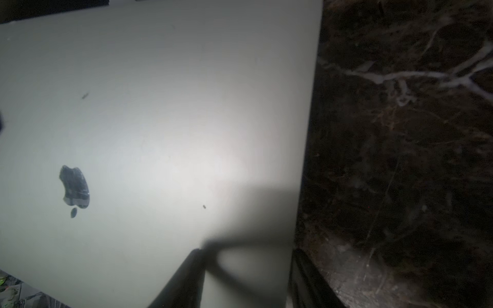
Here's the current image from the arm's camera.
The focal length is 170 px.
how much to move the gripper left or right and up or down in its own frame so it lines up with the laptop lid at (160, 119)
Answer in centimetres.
Left 4.1 cm, up 6.6 cm.

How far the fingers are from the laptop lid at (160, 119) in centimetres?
8.0 cm.

